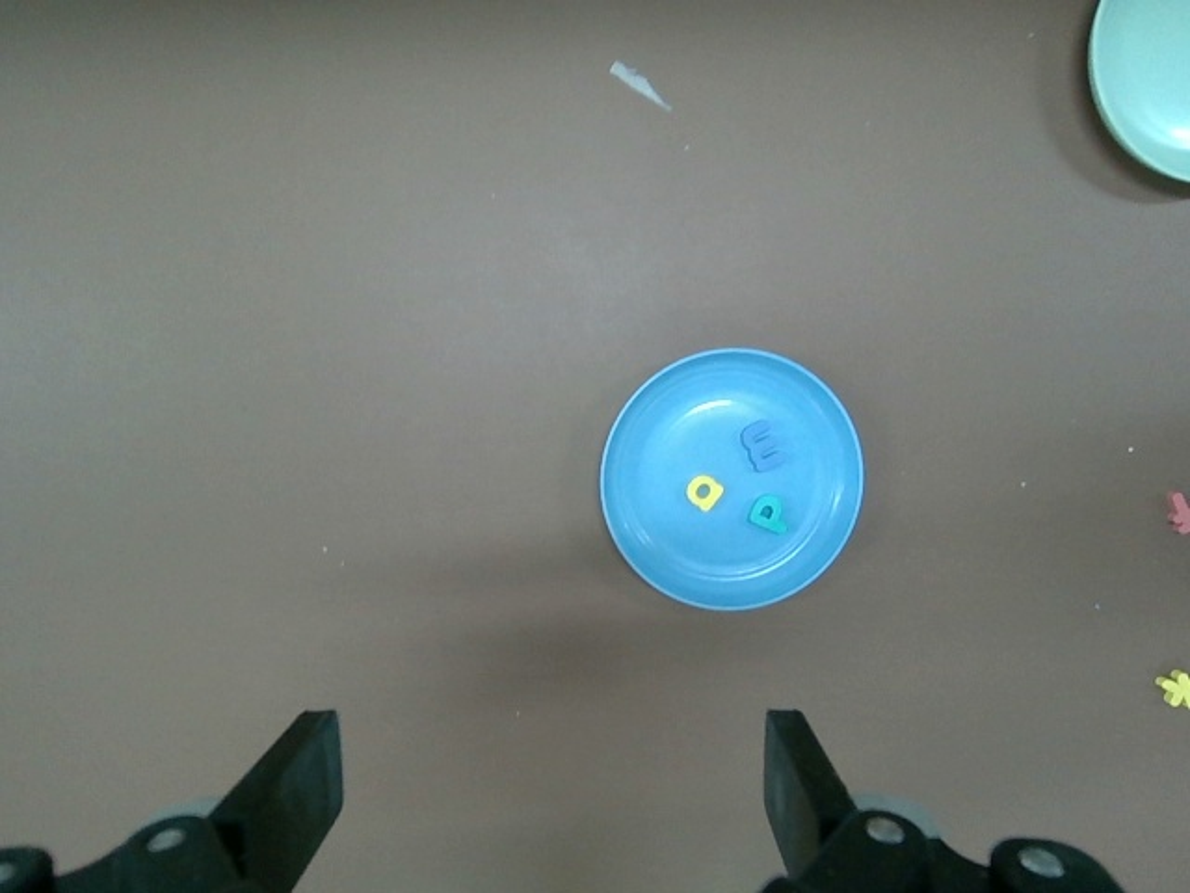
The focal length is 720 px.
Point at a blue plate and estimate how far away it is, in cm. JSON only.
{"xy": [733, 464], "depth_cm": 55.6}
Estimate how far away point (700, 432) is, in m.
0.553
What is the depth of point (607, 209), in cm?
54.5
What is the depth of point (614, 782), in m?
0.588
